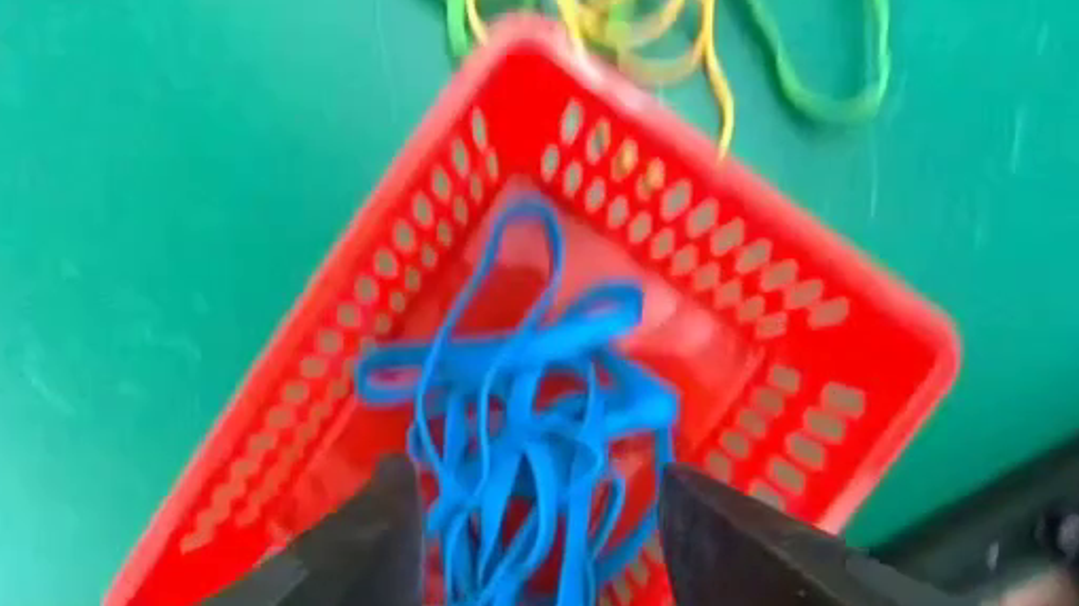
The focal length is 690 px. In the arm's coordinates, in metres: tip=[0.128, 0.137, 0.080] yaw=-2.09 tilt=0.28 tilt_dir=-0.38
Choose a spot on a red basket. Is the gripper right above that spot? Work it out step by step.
Red basket: pixel (282, 475)
Where the gripper would land: (534, 425)
Error right in the picture ≈ -0.067 m
Error up in the picture ≈ -0.014 m
Picture right, in the arm's axes = (cos(yaw), sin(yaw)) = (cos(-2.09), sin(-2.09)) = (-0.496, -0.868)
Picture up, in the arm's axes = (-sin(yaw), cos(yaw)) = (0.868, -0.496)
Move = error right × picture right + error up × picture up = -0.067 × (-0.496, -0.868) + (-0.014) × (0.868, -0.496) = (0.021, 0.065) m
Goal = tip + move = (0.128, 0.137) + (0.021, 0.065) = (0.149, 0.202) m
Length of the move = √(0.021² + 0.065²) = 0.068 m
Lined up (within 0.02 m)? 0.068 ≥ 0.02, so no
